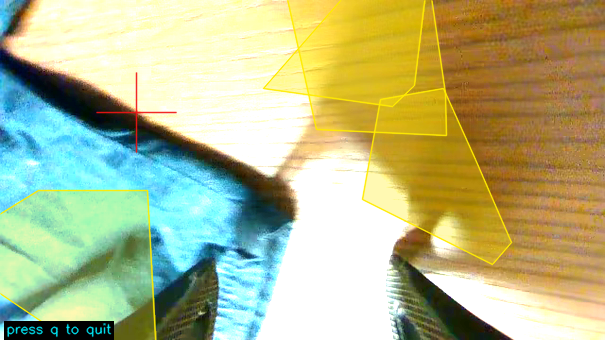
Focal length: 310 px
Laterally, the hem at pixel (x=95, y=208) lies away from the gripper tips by 4 inches to the left.
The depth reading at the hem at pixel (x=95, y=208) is 5 inches.
